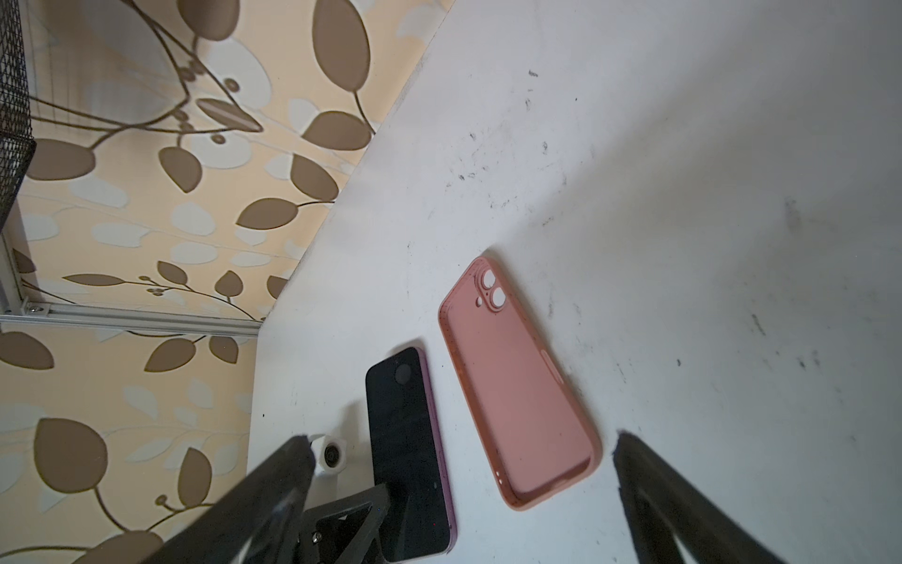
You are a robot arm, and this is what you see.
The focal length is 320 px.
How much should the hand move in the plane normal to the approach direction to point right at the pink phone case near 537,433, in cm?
right by 4.7 cm, then down by 8.0 cm
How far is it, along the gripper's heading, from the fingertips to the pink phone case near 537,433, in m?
~0.071 m
